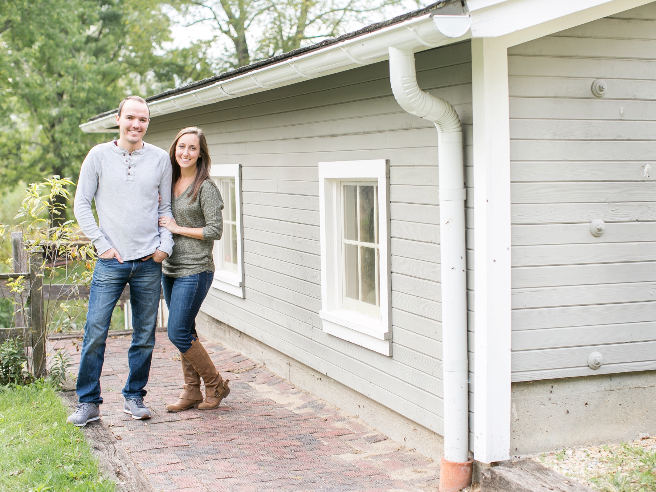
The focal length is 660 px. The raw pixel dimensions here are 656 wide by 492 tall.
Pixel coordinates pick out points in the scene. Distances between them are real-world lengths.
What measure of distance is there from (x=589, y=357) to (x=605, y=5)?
1938mm

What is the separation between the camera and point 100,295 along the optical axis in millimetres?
4391

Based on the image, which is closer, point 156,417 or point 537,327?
point 537,327

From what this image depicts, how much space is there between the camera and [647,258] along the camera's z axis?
3884 millimetres

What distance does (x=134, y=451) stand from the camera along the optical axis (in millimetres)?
4093

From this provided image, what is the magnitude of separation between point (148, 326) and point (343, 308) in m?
1.49

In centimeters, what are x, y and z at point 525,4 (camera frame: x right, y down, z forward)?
(95, -116, 317)

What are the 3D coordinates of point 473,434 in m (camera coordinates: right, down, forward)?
(0.81, 1.05, 3.66)

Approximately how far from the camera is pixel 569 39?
144 inches

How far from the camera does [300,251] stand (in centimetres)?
561

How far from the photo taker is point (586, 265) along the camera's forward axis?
3736 mm

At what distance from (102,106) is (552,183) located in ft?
64.5

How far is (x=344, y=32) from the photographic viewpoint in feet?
77.7

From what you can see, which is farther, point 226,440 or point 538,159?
point 226,440

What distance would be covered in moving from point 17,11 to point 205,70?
19.3 feet

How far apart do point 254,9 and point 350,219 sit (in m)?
19.0

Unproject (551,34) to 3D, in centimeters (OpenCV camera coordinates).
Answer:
(123, -116, 359)

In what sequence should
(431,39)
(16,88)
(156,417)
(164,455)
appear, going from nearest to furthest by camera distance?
(431,39), (164,455), (156,417), (16,88)

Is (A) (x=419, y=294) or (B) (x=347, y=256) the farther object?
(B) (x=347, y=256)

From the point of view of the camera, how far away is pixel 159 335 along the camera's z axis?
824cm

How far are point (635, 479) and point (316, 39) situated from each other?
847 inches

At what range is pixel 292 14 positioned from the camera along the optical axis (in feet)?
71.7

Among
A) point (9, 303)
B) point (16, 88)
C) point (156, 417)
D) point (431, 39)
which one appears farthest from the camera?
point (16, 88)
